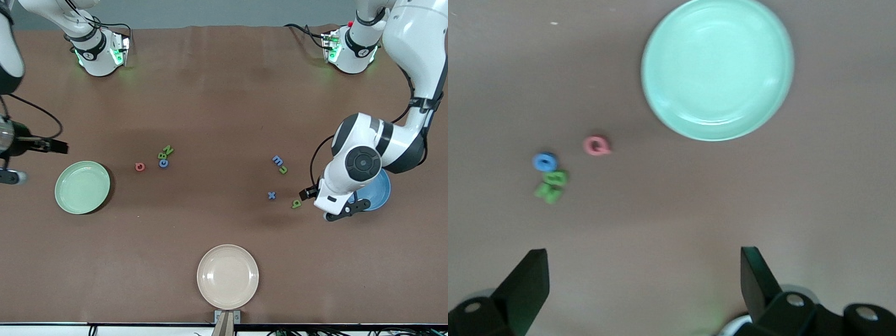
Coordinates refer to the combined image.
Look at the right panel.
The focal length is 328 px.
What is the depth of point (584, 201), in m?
0.547
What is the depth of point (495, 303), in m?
0.111
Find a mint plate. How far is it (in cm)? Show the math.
Location: (719, 66)
Endpoints: (641, 68), (794, 68)
Apparent span = 794 − 641 = 153 px
Actual span ≈ 20.3 cm
Depth = focal length × actual span ÷ apparent span = 328 × 20.3 ÷ 153 = 43.5 cm
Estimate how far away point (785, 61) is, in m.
0.436
